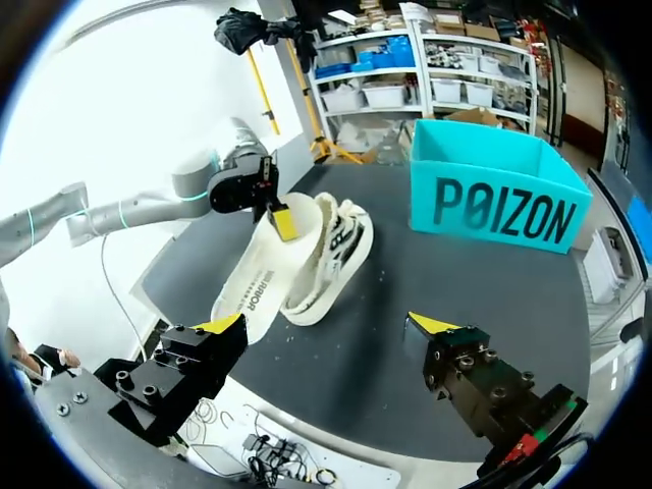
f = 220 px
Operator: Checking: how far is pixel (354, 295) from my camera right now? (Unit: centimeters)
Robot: Roughly 34.6 cm
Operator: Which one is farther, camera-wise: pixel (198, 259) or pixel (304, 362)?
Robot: Pixel (198, 259)
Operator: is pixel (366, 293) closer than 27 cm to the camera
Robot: No
